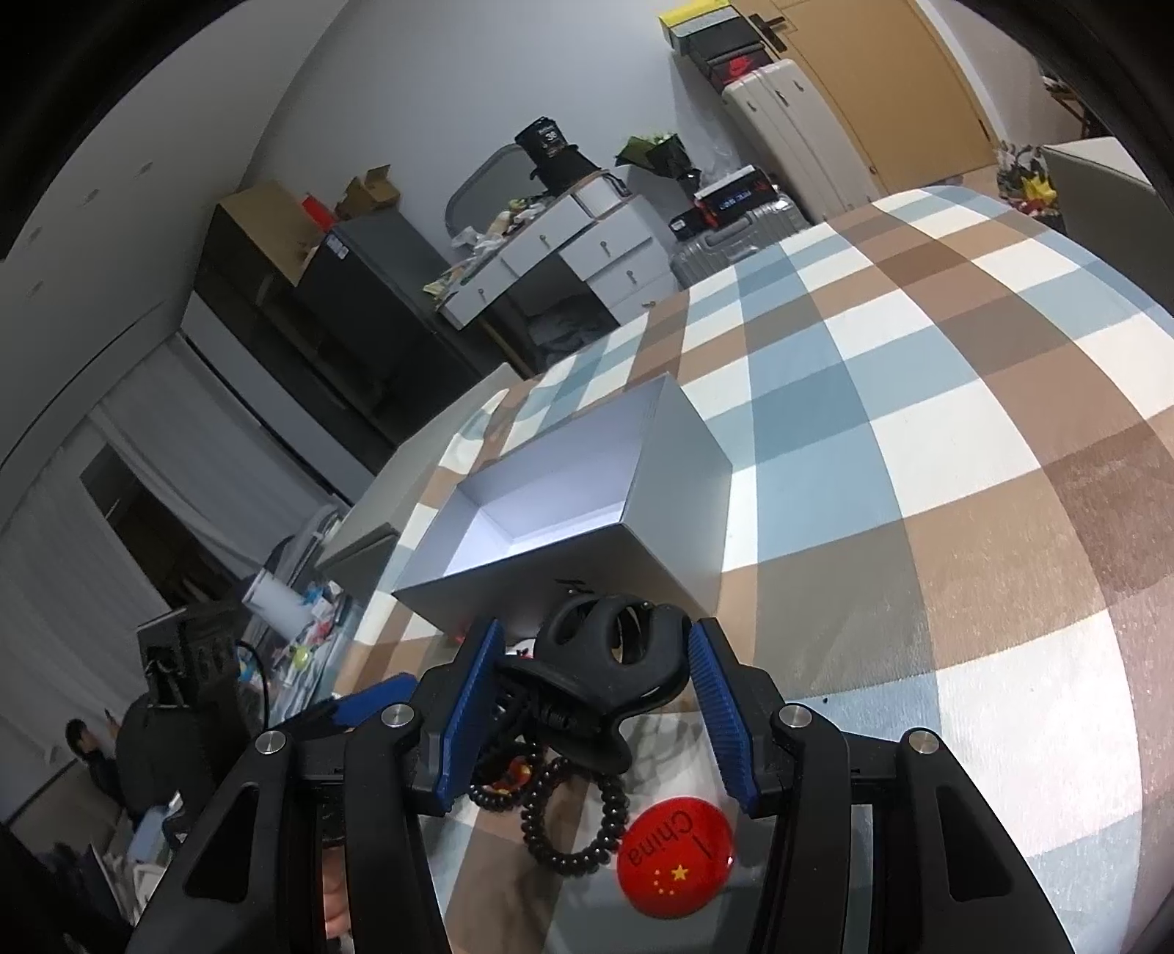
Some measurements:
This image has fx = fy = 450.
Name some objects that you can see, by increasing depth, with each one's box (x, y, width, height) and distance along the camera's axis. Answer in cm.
1. red round China badge: [617, 797, 116, 121], 10.8 cm
2. black bead bracelet: [521, 757, 108, 120], 12.4 cm
3. black bead bracelet: [468, 740, 76, 72], 17.3 cm
4. cardboard box: [395, 375, 337, 263], 27.7 cm
5. silver suitcase: [671, 195, 138, 93], 122.0 cm
6. white drawer desk: [441, 173, 238, 156], 148.9 cm
7. cardboard box: [219, 181, 104, 104], 169.3 cm
8. cardboard box: [335, 165, 66, 55], 169.6 cm
9. black cabinet: [296, 209, 207, 232], 170.6 cm

